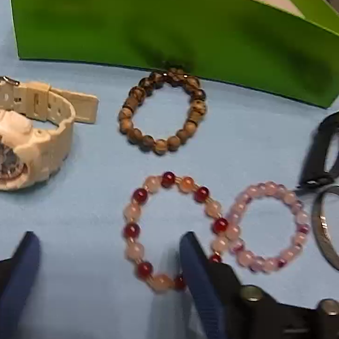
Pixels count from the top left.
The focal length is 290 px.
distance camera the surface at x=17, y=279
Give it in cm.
8.0 centimeters
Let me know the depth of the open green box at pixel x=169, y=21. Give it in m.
0.166 meters
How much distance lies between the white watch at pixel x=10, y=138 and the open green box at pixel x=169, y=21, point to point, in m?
0.122 meters
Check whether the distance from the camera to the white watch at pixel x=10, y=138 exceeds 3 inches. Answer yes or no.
yes
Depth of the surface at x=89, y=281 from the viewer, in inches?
4.6 inches
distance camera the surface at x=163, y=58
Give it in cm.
19.2 centimeters
